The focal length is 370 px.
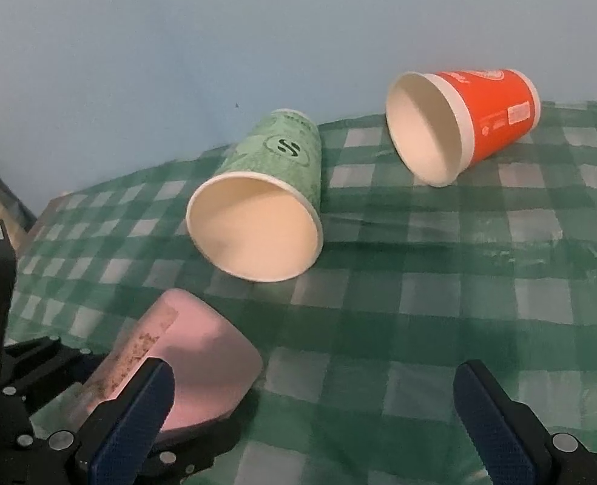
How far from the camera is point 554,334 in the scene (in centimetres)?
15.9

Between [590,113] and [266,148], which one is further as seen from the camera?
[590,113]

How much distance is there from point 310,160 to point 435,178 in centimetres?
9.5

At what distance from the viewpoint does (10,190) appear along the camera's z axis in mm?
575

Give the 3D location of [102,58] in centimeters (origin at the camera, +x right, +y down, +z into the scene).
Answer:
(-22.5, -21.2, 34.8)

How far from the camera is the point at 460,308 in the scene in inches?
7.52

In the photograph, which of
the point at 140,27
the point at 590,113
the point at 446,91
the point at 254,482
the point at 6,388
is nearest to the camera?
the point at 6,388

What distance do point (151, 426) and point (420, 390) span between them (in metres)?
0.131

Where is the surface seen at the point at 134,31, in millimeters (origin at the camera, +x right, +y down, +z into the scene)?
(-171, -221, 319)

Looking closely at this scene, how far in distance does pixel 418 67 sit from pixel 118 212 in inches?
14.12

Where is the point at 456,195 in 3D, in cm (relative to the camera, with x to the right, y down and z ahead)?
(11.2, -3.5, 24.9)

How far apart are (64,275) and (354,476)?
362mm

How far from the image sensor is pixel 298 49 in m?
0.314

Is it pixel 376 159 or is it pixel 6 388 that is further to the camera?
pixel 376 159

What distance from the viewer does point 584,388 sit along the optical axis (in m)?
0.132

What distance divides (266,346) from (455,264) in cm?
12.4

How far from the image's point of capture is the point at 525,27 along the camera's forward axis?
240 millimetres

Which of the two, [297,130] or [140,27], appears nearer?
[297,130]

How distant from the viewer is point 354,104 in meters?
0.347

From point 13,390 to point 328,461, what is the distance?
0.155m

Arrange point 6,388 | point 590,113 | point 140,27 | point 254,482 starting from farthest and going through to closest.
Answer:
1. point 140,27
2. point 590,113
3. point 254,482
4. point 6,388

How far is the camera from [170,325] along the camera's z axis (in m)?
0.163

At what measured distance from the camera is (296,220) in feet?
0.866
